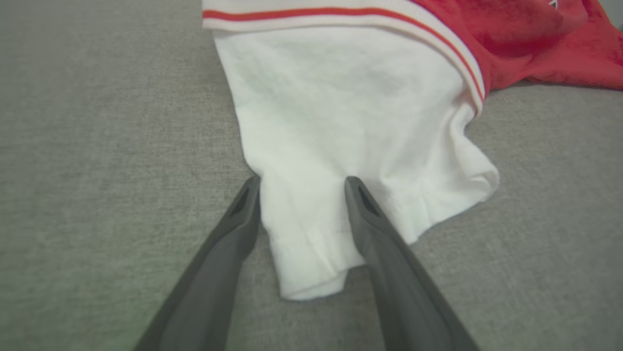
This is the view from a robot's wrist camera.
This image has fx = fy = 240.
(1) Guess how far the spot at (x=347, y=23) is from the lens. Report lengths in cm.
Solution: Its depth is about 10.4 centimetres.
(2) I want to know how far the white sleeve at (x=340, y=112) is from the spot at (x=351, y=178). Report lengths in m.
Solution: My estimate is 0.030 metres.
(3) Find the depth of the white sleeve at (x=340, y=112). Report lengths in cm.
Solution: Approximately 10.7 centimetres.
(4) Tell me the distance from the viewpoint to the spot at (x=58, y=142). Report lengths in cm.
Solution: Looks like 9.8 centimetres.
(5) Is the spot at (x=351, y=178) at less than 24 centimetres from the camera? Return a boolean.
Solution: True
